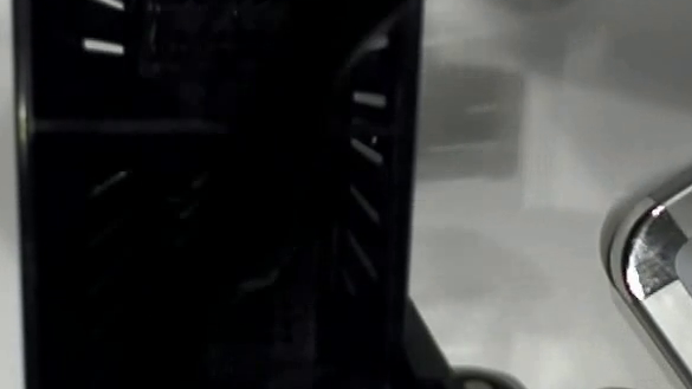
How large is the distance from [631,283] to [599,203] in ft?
0.080

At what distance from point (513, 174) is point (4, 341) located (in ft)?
0.561

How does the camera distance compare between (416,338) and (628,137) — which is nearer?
(416,338)

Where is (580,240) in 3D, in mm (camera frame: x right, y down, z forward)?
(68, 14, 270)

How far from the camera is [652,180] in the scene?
0.878 ft

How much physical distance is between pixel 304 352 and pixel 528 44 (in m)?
0.125

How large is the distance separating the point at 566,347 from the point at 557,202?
4.4 centimetres

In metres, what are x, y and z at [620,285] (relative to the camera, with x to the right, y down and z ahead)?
(0.078, 0.027, 0.267)

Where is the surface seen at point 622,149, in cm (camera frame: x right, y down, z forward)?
(7.7, -1.2, 26.7)

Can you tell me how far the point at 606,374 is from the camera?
27.5cm

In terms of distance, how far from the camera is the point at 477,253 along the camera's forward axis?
27.2 cm

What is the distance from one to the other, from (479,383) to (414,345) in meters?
0.017

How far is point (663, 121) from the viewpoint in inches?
10.44

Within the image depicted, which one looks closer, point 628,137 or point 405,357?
point 405,357

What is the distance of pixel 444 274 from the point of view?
10.78 inches

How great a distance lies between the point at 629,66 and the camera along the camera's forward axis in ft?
0.865

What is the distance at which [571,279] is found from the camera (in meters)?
0.272

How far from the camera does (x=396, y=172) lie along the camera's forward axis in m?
0.141

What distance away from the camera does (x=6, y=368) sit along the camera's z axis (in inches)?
10.85

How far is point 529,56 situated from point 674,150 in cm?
4.9

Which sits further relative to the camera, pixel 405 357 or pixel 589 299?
pixel 589 299
